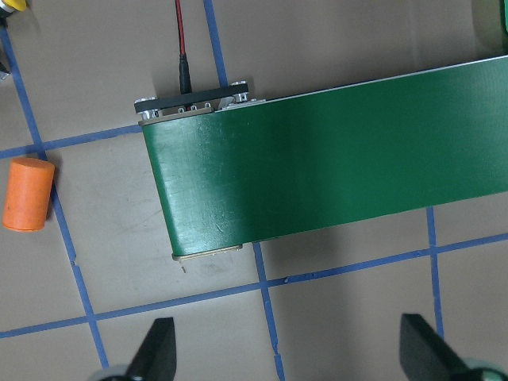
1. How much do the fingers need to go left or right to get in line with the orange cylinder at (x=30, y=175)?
The left/right displacement of the orange cylinder at (x=30, y=175) relative to the tool tip is 27.1 centimeters to the left.
